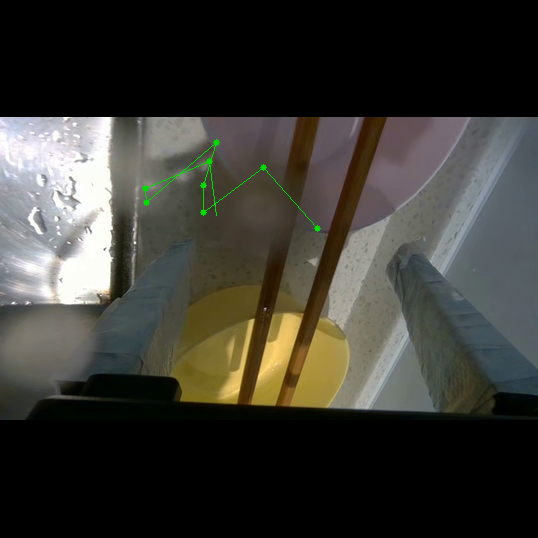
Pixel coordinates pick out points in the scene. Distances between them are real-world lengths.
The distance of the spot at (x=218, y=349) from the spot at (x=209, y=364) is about 0.5in.
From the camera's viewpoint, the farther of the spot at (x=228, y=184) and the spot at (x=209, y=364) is the spot at (x=209, y=364).
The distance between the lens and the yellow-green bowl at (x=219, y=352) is 7.1in.
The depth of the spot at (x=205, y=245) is 6.1in.
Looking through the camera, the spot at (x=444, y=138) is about 4.8in away.
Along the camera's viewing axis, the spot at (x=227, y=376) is 7.5in out.
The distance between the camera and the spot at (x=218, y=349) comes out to 7.1in.
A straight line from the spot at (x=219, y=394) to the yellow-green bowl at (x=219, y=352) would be 1.5in long.
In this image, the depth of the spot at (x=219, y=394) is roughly 7.6in.
